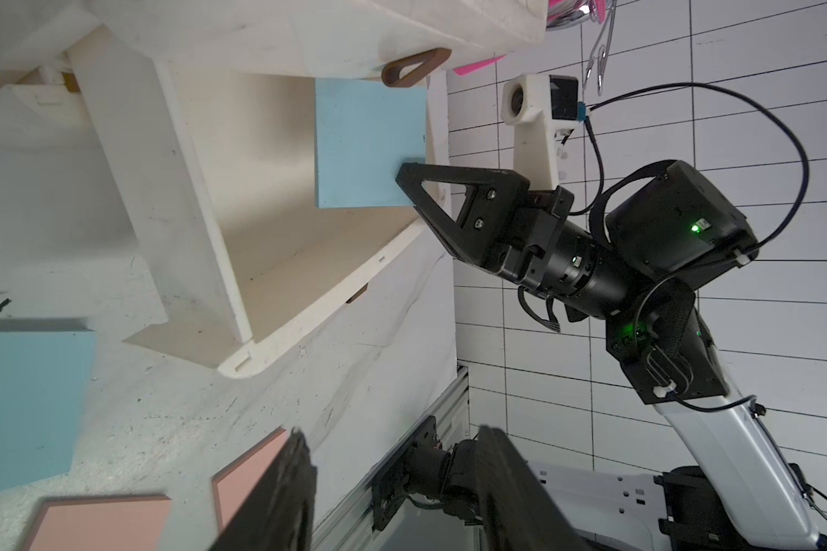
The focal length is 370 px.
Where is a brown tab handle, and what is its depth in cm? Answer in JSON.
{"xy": [436, 56], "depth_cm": 19.1}
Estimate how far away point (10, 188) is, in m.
0.204
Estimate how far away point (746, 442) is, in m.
0.267
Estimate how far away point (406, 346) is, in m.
0.625
